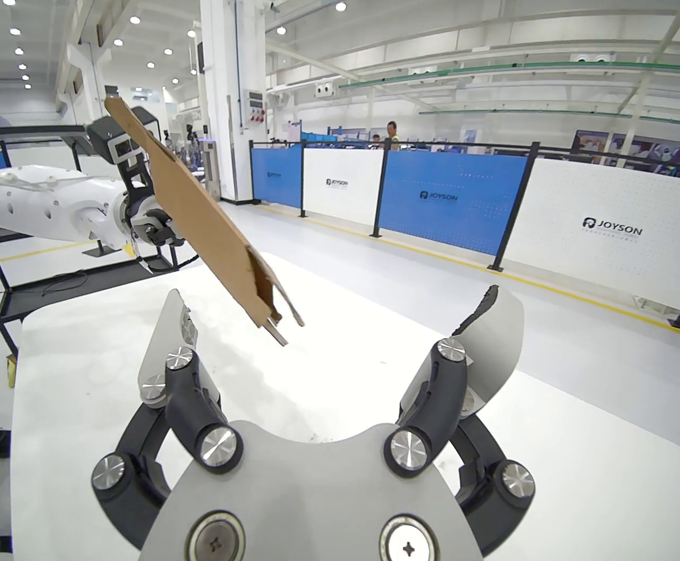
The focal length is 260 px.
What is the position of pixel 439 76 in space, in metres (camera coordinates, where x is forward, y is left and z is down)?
(4.648, -1.821, -3.760)

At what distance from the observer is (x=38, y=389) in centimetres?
31.1

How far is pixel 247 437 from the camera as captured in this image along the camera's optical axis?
0.06 m

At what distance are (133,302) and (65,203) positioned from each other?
0.845 feet

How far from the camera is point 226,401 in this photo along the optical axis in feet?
1.08

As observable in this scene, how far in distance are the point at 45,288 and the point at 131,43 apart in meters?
5.97

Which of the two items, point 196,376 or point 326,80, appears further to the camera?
point 326,80

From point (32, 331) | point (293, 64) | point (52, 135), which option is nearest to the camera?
point (32, 331)

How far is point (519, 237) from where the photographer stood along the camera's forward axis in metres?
2.32

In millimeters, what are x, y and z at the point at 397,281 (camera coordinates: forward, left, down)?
(2103, -423, 22)

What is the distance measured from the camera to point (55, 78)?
4226 millimetres

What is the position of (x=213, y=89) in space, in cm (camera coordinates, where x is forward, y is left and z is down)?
(345.3, 183.8, -272.4)

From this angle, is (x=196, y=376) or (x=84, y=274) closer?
(x=196, y=376)

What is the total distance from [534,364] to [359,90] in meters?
5.64

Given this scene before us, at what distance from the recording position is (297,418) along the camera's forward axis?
31.8 cm

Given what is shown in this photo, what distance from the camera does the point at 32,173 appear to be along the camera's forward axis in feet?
1.01

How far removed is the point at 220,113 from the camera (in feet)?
11.60

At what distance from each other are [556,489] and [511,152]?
8.915ft

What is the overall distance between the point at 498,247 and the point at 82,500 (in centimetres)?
284.9

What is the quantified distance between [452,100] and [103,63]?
648.8 cm

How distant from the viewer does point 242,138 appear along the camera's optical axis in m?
3.71

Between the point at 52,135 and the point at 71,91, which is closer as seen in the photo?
the point at 52,135

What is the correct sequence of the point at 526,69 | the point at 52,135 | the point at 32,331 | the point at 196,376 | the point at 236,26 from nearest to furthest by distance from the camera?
the point at 196,376
the point at 32,331
the point at 52,135
the point at 236,26
the point at 526,69
